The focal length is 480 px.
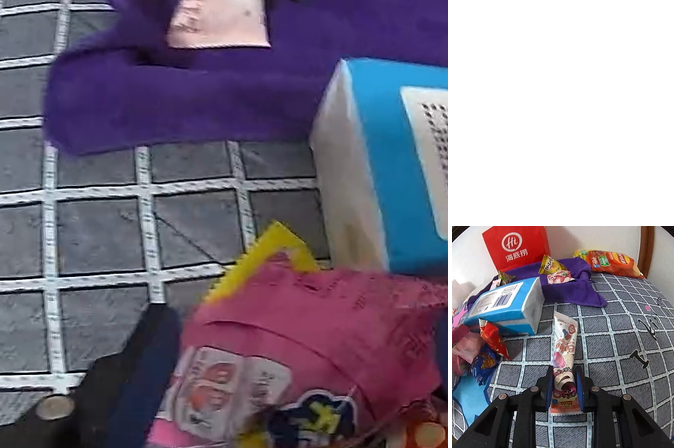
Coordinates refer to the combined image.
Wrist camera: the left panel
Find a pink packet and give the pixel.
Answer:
(315, 335)

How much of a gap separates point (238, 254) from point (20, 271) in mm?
91

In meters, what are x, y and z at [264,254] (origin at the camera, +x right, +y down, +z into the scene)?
(0.016, 0.013, 0.196)

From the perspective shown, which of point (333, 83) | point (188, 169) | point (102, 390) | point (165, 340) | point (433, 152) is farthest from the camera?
point (188, 169)

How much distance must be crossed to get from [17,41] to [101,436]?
222 mm

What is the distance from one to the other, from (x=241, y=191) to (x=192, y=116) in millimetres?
39

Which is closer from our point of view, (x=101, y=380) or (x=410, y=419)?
(x=101, y=380)

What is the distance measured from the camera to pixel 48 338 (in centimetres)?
17.3

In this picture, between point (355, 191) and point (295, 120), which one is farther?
point (295, 120)

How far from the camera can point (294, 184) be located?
213 millimetres

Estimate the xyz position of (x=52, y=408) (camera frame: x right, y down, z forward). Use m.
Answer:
(-0.032, 0.034, 0.080)

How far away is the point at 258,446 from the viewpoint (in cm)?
13.6

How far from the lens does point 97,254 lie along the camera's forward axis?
19.0 cm

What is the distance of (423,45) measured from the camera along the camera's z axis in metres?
0.262

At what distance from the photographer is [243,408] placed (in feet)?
0.440

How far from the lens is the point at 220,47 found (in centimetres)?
23.8

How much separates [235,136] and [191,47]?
5.9cm

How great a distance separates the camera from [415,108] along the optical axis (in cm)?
16.5
